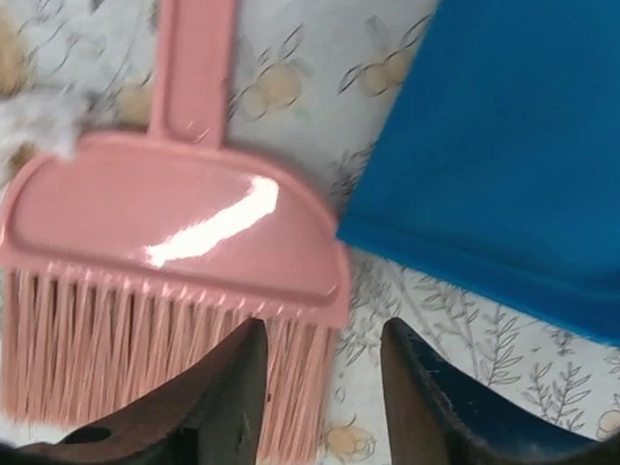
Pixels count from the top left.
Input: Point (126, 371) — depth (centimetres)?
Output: 20.7 centimetres
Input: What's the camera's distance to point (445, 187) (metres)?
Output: 0.181 metres
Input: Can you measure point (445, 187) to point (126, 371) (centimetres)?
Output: 13.0 centimetres
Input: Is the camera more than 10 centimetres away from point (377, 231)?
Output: yes
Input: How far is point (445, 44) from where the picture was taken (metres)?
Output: 0.170 metres
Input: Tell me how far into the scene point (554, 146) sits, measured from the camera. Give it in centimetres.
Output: 17.6 centimetres
